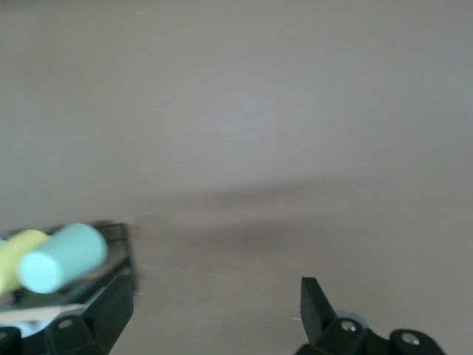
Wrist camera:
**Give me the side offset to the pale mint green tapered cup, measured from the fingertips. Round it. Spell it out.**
Twenty centimetres to the left

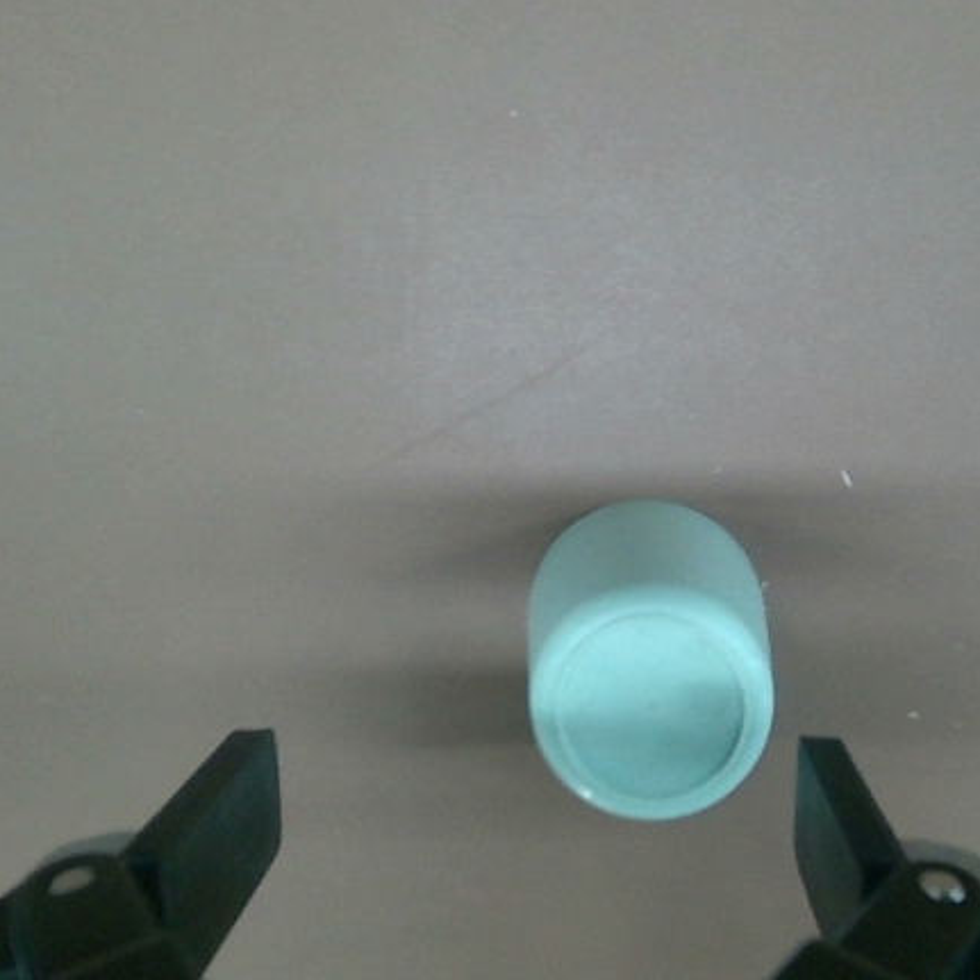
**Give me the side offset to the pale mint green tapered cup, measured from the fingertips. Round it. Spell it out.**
Two centimetres to the right

